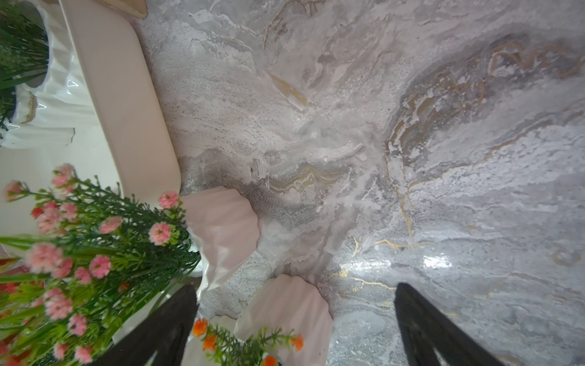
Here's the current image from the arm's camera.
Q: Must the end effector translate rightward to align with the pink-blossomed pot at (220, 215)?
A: no
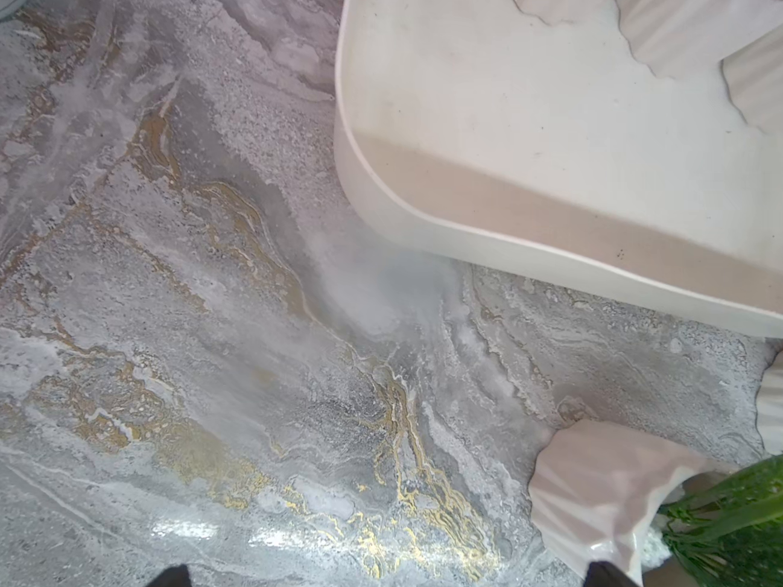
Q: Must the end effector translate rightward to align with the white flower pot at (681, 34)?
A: yes
